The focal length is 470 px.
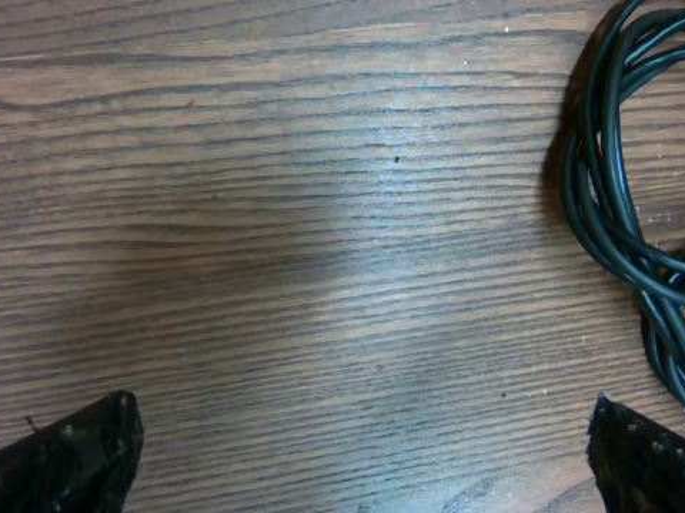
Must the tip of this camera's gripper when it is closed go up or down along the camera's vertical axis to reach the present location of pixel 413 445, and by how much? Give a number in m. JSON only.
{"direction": "down", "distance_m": 0.034}

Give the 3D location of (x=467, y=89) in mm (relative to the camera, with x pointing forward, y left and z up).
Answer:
(158, -43, 58)

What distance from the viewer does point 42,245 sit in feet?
0.495

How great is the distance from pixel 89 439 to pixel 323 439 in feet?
0.311

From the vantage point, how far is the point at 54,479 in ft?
0.240

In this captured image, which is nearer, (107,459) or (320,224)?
(107,459)

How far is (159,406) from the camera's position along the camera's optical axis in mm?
157

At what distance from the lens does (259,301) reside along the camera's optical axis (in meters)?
0.157

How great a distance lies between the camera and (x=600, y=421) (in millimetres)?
89

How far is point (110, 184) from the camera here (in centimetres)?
15.1

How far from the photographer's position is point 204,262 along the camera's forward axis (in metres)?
0.155

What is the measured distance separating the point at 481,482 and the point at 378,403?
0.050 meters

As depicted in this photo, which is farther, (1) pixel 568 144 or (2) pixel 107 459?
(1) pixel 568 144

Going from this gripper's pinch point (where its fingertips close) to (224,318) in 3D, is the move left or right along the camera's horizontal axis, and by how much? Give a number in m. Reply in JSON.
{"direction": "left", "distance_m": 0.044}

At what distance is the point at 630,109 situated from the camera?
16.3 centimetres

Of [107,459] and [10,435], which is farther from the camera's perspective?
[10,435]

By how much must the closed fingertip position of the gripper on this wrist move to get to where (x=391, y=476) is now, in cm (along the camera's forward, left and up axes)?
(7.0, -1.2, -4.5)

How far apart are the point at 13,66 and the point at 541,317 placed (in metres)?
0.192

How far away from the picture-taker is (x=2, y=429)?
0.154 meters

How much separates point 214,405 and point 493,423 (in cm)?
9.9

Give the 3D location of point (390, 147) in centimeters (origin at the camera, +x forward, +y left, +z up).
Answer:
(15.7, -1.6, 3.7)

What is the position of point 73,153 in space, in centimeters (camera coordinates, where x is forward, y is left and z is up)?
(15.0, 8.4, 3.2)

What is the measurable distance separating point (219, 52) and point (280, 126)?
30 mm

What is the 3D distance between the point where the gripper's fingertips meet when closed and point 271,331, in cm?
7.0

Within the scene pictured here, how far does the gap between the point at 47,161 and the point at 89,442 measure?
0.104 metres
